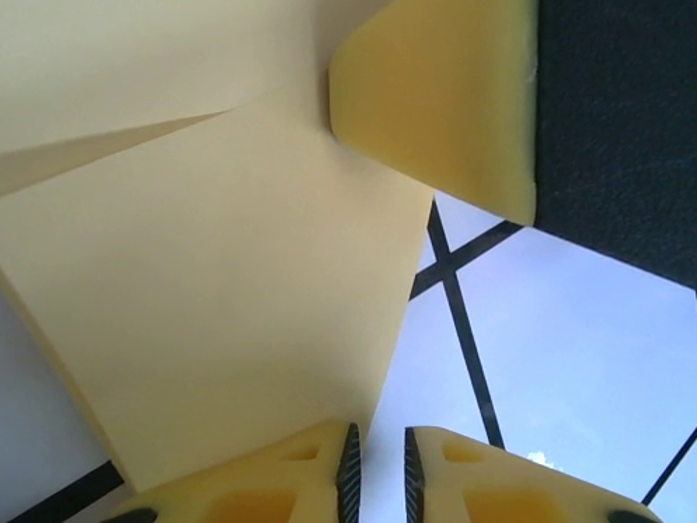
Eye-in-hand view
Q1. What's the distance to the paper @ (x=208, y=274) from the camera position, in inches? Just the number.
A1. 3.2

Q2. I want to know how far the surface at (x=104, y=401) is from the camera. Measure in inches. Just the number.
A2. 2.9

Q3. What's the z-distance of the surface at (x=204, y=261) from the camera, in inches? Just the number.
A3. 3.1

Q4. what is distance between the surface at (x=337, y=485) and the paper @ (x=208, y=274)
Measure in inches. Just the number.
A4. 1.3

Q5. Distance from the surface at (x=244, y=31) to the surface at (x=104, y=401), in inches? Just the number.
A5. 2.2

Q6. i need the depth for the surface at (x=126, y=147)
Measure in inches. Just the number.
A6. 2.9

